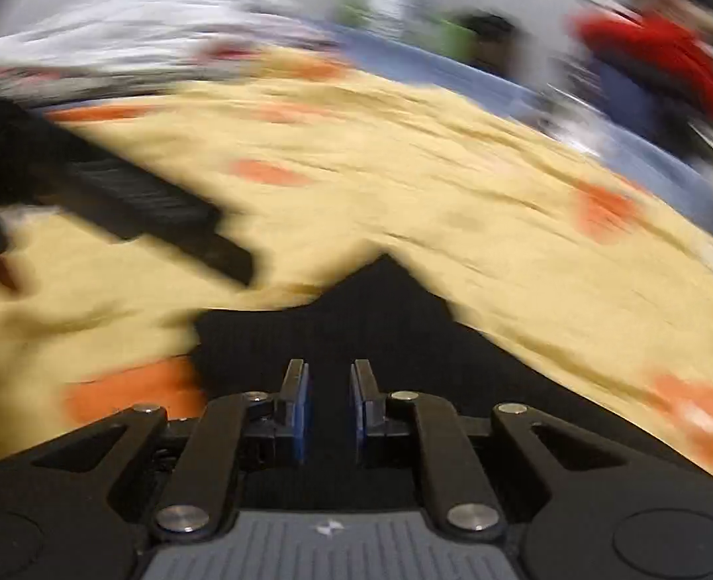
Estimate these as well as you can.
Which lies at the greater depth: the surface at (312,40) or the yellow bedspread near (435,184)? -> the surface at (312,40)
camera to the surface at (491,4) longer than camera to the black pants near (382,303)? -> yep
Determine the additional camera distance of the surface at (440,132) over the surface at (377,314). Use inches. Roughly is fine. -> 13 inches
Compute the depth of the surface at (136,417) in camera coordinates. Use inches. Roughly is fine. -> 3 inches
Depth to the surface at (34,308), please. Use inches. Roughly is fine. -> 10 inches
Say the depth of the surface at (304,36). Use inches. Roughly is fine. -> 43 inches
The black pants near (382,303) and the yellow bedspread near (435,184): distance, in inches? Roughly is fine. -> 9 inches
